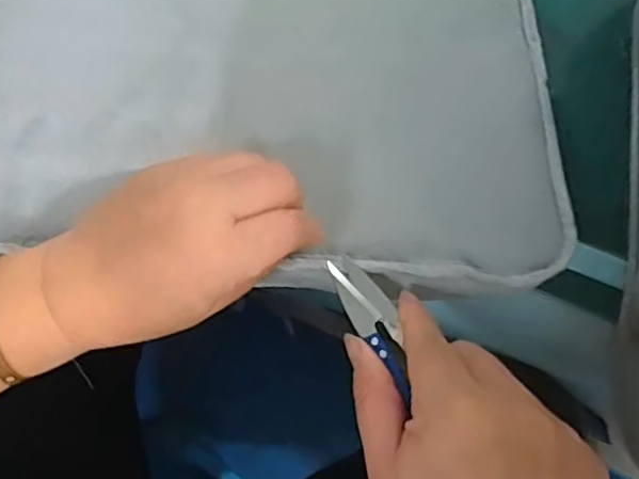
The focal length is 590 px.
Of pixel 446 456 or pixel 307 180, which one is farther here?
pixel 307 180

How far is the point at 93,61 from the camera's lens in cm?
33.2

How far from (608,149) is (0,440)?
0.517m

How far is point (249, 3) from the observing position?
365mm

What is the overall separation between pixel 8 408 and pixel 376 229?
0.374m

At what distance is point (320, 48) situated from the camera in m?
0.360

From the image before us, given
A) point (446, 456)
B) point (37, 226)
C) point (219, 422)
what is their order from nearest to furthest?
point (446, 456)
point (37, 226)
point (219, 422)

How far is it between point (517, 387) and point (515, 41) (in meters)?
0.221

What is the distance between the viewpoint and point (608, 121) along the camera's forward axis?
0.425 metres

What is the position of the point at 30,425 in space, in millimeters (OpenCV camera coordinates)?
(-256, 165, 499)

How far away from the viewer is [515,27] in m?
0.380

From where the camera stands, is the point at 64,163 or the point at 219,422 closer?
the point at 64,163

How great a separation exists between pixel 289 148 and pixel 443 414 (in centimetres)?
16.8

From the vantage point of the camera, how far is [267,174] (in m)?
0.268

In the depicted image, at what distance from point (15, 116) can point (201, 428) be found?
2.526ft

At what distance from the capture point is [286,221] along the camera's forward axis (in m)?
0.261

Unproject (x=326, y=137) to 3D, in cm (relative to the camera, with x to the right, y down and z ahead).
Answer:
(0.3, -5.9, 34.2)

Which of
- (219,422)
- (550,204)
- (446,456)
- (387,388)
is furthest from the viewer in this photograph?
(219,422)

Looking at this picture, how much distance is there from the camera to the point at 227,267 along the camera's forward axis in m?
0.243

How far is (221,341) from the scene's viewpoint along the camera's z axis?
0.990 meters

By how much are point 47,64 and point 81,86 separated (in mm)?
26

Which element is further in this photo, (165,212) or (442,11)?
(442,11)

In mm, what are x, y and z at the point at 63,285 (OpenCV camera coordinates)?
(-110, 20, 241)
